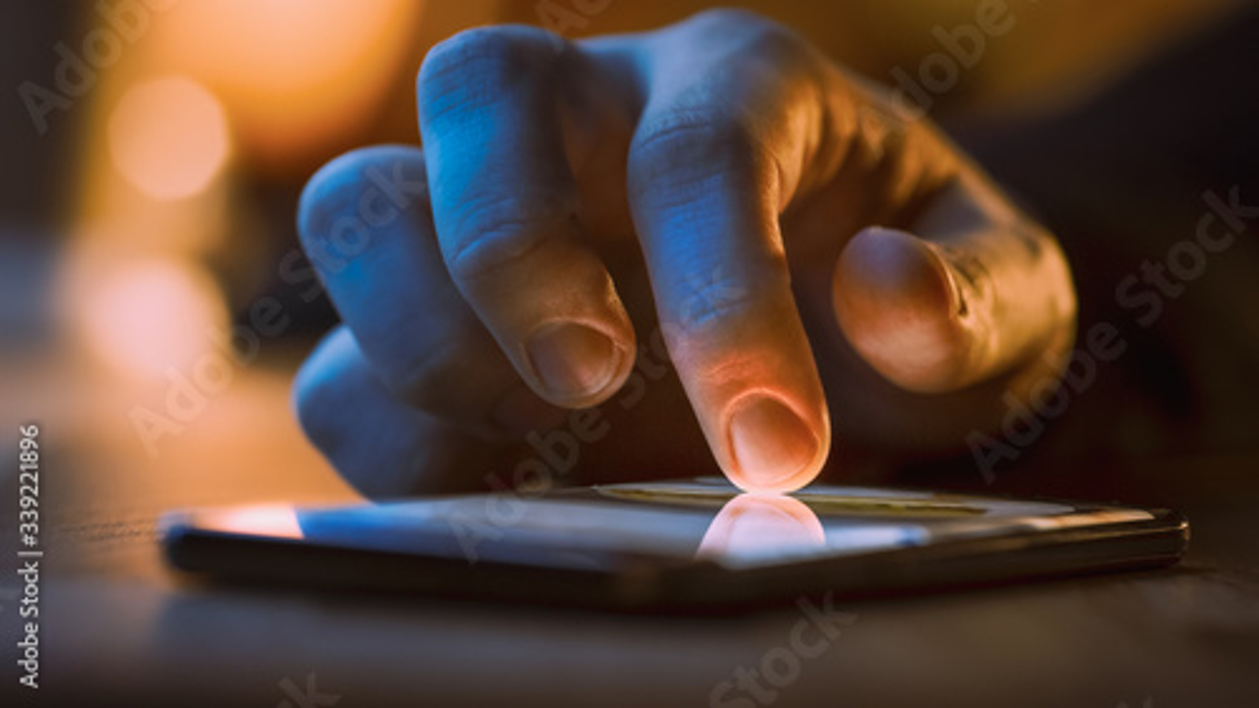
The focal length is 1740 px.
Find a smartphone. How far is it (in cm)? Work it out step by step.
Location: (668, 540)
Edges: (169, 548), (1182, 540)
Size in pixels = √((1182 − 169)² + (548 − 540)²) = 1013 px
Actual size ≈ 13.0 cm
Depth = focal length × actual size ÷ size in pixels = 1740 × 13.0 ÷ 1013 = 22.3 cm
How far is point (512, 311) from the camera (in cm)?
28.4
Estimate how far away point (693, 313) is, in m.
0.275
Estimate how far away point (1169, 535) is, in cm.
23.8
